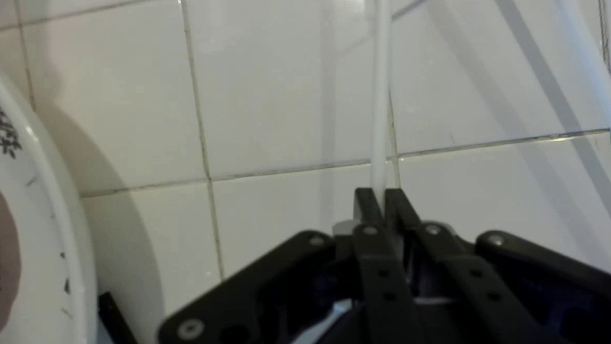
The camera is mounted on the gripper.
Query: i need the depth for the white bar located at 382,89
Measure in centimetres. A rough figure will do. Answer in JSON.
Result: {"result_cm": 18}
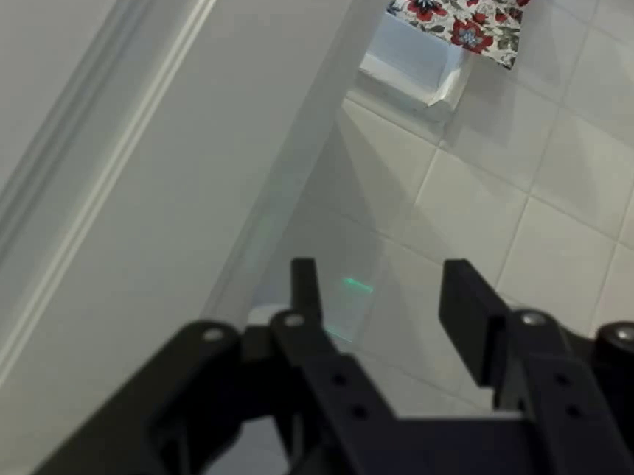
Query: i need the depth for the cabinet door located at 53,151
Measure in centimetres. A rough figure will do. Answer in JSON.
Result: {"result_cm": 18}
